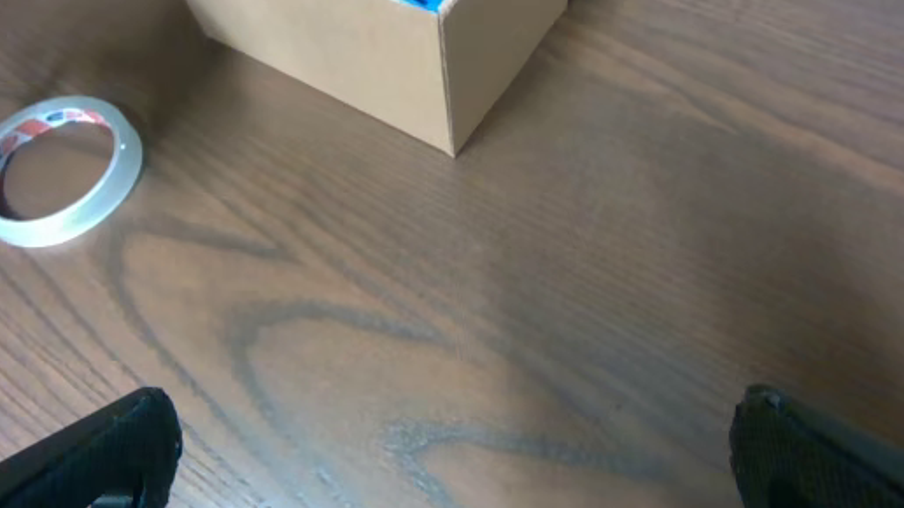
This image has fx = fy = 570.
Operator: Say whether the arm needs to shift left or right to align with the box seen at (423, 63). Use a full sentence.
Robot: Horizontally, the box seen at (423, 63) is offset from the gripper to the left.
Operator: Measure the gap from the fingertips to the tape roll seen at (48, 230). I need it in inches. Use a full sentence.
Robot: The tape roll seen at (48, 230) lies roughly 11.6 inches from the fingertips.
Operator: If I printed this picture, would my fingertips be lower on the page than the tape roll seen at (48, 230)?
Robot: Yes.
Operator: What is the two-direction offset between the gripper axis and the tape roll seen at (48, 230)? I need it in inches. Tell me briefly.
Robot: You'd move 8.4 inches left and 2.2 inches down.
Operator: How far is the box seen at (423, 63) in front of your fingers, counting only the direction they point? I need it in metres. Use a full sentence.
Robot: The fingertips would draw level with the box seen at (423, 63) after a forward move of 0.192 metres.
